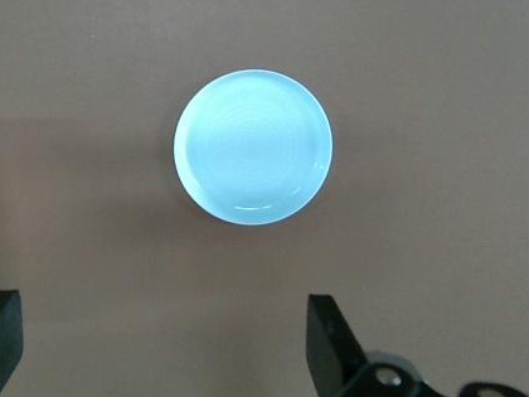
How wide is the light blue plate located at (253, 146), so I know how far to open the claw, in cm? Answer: ~18.3 centimeters
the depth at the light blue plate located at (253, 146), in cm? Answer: ~57.8 centimeters
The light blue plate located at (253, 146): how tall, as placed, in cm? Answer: ~1.7 centimeters
